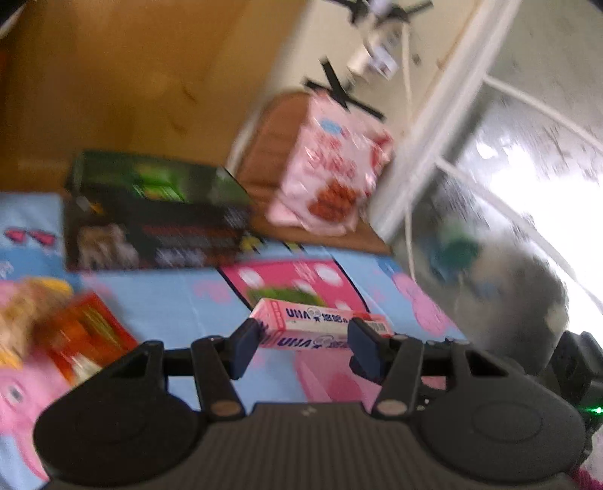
So how far away from us is the box at column 319, row 325 in this picture in cm? A rough figure will do. -> 15 cm
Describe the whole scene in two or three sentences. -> A black gripper holds a small pink and white package over a table covered with a blue and pink patterned cloth. Behind it are a dark open-topped box, a pink snack bag leaning on something brown, and some shiny orange and gold packets on the left. A window with a white frame is on the right.
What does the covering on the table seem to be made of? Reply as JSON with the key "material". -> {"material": "fabric or plastic sheet"}
Is it the spot at pixel column 499, row 238 or the spot at pixel column 169, row 476 that's farther from the camera? -> the spot at pixel column 499, row 238
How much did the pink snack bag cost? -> I can't tell its price from the photo.
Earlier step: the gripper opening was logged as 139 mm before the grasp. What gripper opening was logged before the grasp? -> 139 mm
